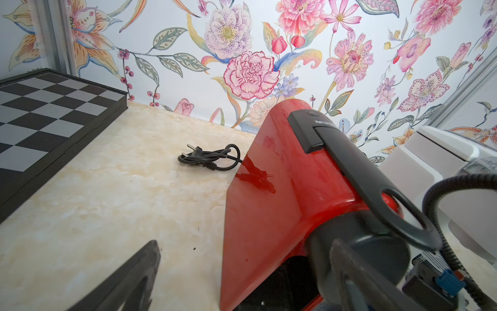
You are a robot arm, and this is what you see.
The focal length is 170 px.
To bring the tool in line with the red machine at 282,188, nudge it right.
Along where the gripper points, the separation between its tips and the red machine at 282,188 is 6.3cm.
